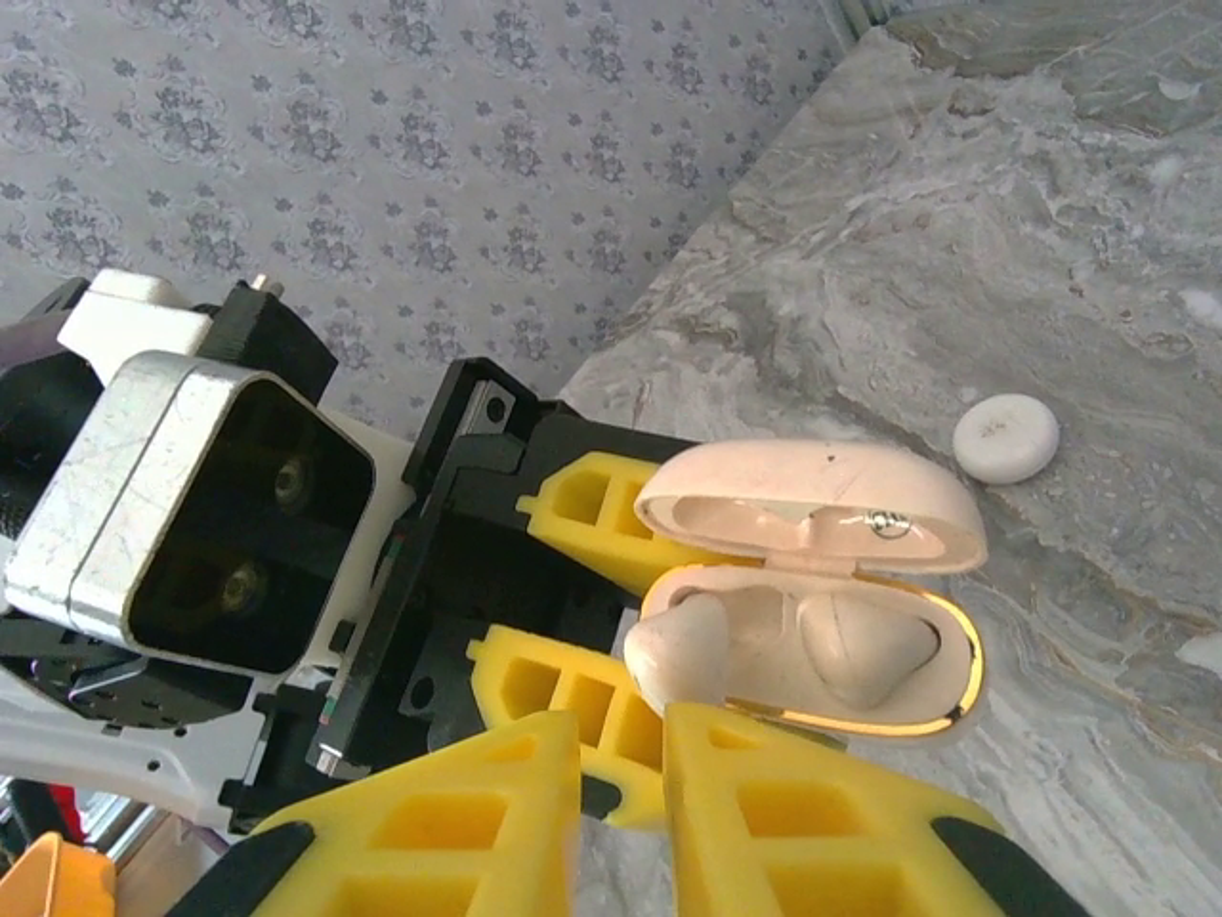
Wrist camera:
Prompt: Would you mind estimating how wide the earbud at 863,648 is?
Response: 15 mm

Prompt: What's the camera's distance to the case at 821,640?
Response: 104 mm

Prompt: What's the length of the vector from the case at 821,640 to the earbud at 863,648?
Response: 6 mm

